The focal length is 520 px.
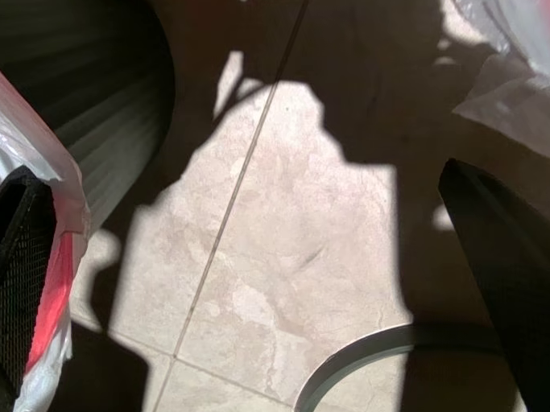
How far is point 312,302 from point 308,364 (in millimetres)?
64

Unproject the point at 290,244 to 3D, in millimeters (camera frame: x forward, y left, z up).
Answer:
(415, -11, -30)

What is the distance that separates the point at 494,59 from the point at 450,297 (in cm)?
17.8

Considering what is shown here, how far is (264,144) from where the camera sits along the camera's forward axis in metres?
0.39

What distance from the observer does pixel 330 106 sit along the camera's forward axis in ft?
1.21

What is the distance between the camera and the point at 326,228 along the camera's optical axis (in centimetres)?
40.5

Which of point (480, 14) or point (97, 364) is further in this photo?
point (97, 364)

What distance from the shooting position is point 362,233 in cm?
40.3

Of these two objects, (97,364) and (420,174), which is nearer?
(420,174)

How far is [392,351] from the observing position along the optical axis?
1.391 feet

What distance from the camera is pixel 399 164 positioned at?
1.239ft

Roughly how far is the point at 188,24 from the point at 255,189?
0.13 metres

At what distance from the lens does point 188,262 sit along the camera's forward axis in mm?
435

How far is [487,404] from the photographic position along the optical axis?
17.68 inches

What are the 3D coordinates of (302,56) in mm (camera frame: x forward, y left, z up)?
(357, -18, 102)

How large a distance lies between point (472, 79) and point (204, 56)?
17.8cm

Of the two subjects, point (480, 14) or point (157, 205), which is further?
point (157, 205)
